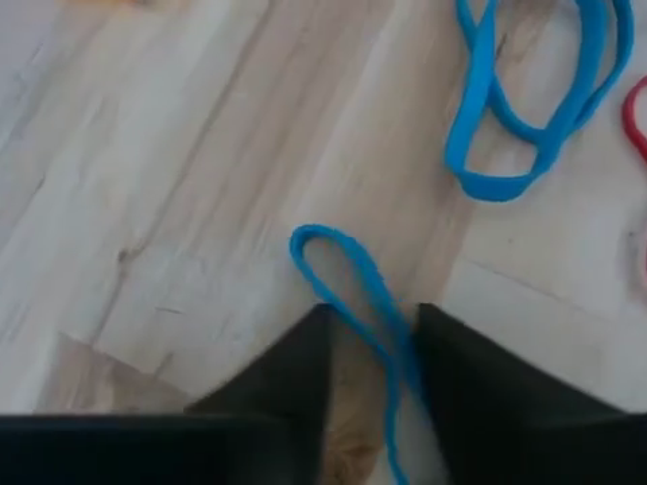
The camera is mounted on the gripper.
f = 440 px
Calculate the distance from the point at 581,241 to the point at 131,303.
Options: 69.8 centimetres | 36.3 centimetres | 18.9 centimetres | 9.8 centimetres
9.8 centimetres
Is the separation between the point at 51,272 and the camera under 20 centimetres?
Options: Yes | No
Yes
Estimate the distance that separates the point at 430,58 and the point at 556,82.
Options: 9.2 centimetres | 4.3 centimetres | 2.9 centimetres | 6.2 centimetres
2.9 centimetres
Camera-to-point at 608,41 range?
Options: 6.4 centimetres | 9.8 centimetres | 4.1 centimetres | 15.1 centimetres
9.8 centimetres
Range to the point at 556,82?
Options: 9.7 centimetres | 19.7 centimetres | 4.8 centimetres | 2.4 centimetres
9.7 centimetres
depth from camera for the point at 581,241
Options: 9.2 centimetres | 61.7 centimetres | 32.8 centimetres | 17.4 centimetres
9.2 centimetres
